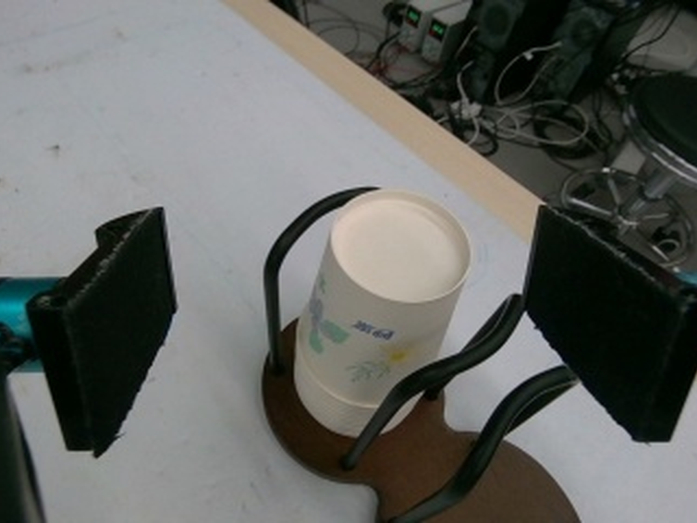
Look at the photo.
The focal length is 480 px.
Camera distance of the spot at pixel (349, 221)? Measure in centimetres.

18.5

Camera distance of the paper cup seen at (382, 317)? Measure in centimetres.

17.0

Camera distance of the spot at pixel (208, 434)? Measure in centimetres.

25.8

